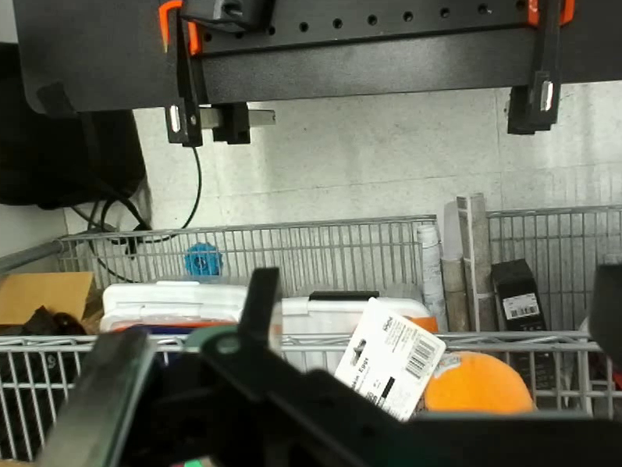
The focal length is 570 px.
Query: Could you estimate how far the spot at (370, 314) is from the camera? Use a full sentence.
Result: From the lens, the spot at (370, 314) is about 49.2 cm away.
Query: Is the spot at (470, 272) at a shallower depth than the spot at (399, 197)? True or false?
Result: true
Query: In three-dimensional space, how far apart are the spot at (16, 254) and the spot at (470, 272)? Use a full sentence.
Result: The straight-line distance between the spot at (16, 254) and the spot at (470, 272) is 87.7 cm.
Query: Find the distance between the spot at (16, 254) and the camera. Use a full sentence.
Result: The spot at (16, 254) appears at a camera distance of 115.9 cm.
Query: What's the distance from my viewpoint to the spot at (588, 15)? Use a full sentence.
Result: The spot at (588, 15) sits 38.0 cm from the camera.
